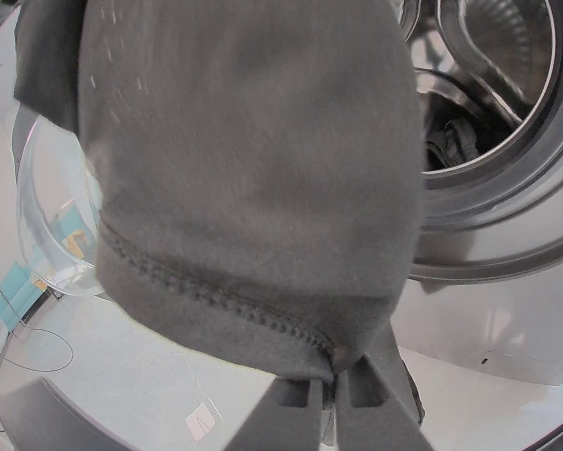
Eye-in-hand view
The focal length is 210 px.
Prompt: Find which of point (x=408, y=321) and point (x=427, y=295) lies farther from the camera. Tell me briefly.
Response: Probably point (x=408, y=321).

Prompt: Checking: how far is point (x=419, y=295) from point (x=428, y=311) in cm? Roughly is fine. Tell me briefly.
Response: 4 cm or so.

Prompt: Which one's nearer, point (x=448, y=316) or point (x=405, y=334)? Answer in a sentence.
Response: Point (x=448, y=316) is the nearer one.

